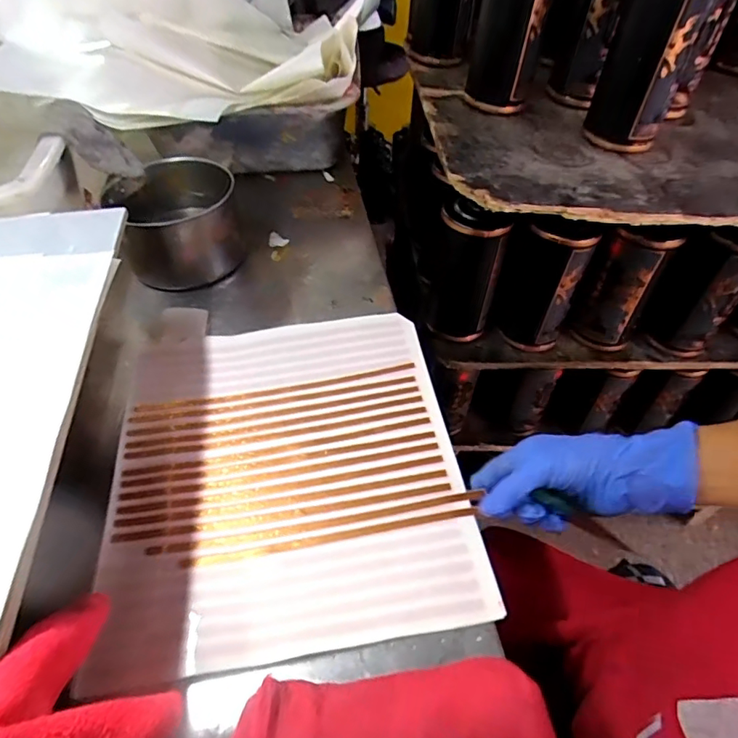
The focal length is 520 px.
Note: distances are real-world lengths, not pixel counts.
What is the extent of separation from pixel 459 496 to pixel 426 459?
0.133 feet

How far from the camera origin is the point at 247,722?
0.276m

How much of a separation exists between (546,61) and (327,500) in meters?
0.751

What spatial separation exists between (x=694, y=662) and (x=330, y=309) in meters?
0.415

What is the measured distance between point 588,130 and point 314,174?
1.214 ft

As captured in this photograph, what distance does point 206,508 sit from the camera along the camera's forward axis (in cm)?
39.8

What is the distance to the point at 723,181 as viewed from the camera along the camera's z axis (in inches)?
21.32

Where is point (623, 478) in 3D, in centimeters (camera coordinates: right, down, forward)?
(17.2, 7.4, 34.9)

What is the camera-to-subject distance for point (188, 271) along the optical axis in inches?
22.72

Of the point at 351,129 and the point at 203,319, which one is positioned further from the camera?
the point at 351,129

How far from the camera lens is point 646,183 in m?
0.530

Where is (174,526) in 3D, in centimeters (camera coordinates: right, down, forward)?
(-14.6, 11.9, 38.7)

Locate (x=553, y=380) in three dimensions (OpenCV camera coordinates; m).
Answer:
(0.260, 0.017, 0.726)

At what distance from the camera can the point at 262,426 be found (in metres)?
0.452

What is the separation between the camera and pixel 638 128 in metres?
0.553

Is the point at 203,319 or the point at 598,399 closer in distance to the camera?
the point at 203,319

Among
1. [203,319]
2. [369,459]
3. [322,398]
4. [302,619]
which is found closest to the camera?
[302,619]

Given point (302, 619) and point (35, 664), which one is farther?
point (302, 619)

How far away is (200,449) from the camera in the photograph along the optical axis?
436 millimetres

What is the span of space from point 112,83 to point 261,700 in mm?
740

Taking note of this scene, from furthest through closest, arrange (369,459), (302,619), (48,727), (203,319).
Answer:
(203,319) → (369,459) → (302,619) → (48,727)

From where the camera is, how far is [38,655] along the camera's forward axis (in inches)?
8.99

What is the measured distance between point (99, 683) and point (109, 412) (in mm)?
243
